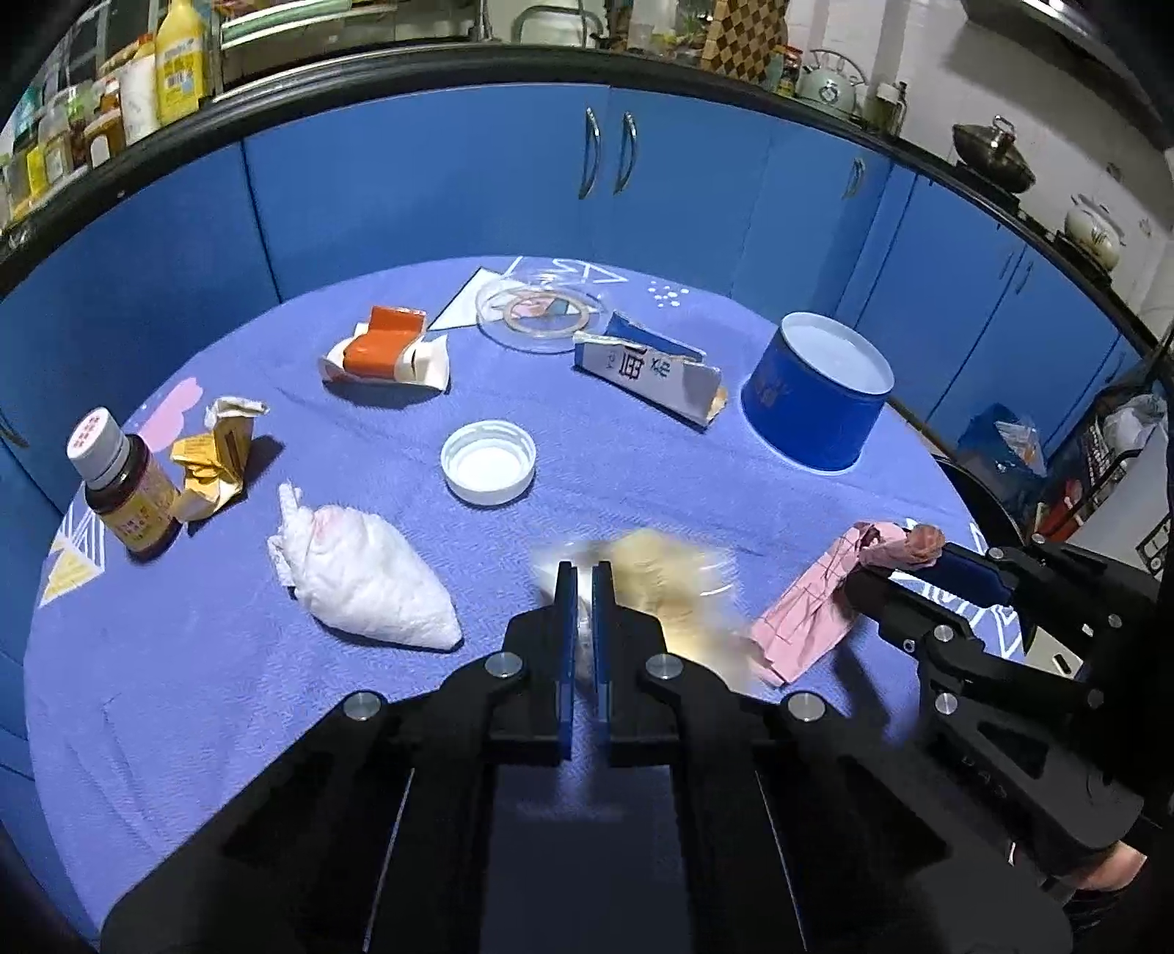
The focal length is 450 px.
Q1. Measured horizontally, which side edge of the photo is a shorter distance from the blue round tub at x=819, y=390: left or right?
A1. right

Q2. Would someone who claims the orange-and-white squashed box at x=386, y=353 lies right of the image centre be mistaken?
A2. yes

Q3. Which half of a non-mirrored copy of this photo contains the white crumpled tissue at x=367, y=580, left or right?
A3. left

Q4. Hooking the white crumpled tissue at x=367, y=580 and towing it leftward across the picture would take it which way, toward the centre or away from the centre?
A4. away from the centre

